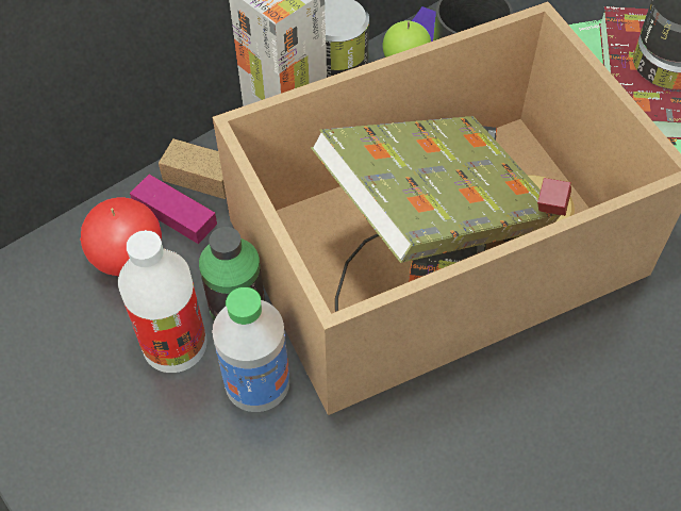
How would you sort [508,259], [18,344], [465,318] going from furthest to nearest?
1. [18,344]
2. [465,318]
3. [508,259]

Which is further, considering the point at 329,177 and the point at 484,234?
the point at 329,177

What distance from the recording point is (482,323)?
3.012ft

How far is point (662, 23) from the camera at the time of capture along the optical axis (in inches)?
40.21

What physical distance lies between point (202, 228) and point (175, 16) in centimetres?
52.6

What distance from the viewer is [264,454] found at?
90.5 centimetres

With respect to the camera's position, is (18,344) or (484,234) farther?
(18,344)

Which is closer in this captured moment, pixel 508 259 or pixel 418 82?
pixel 508 259

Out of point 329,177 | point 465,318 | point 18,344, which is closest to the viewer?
point 465,318

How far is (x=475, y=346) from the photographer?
955 millimetres

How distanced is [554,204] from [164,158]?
43.9 centimetres

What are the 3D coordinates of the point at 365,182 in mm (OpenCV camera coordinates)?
(22, -64, 836)

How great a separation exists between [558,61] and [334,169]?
30.7 cm

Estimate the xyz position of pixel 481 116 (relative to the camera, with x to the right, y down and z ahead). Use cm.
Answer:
(16.3, -16.0, 109.6)

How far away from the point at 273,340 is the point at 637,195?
0.354m

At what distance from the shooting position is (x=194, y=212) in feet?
3.402

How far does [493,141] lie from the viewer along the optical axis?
98.6cm

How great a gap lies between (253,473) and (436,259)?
270mm

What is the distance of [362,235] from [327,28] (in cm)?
24.0

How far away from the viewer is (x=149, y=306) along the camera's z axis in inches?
33.40

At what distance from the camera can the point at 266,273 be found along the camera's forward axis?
3.142ft

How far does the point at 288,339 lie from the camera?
38.35 inches

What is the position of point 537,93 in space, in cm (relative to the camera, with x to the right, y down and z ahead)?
(22.4, -18.4, 107.5)
